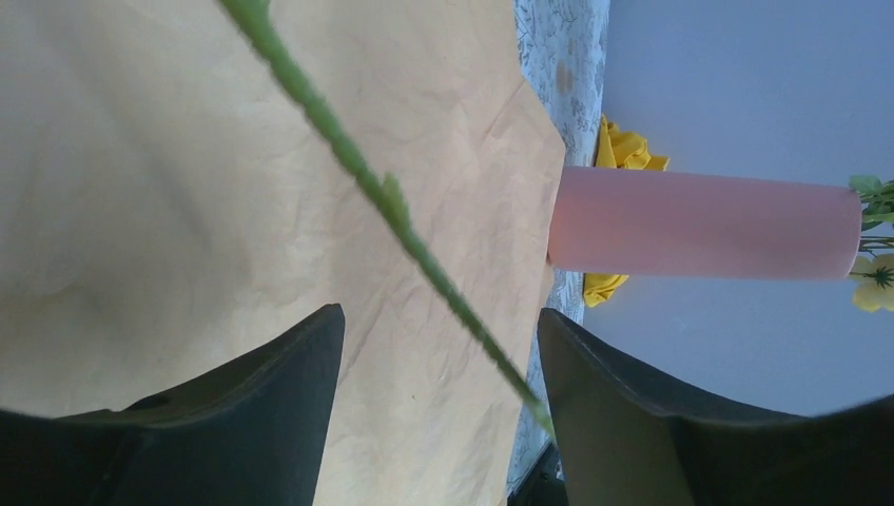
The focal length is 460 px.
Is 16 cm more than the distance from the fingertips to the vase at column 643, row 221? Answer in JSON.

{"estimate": false}

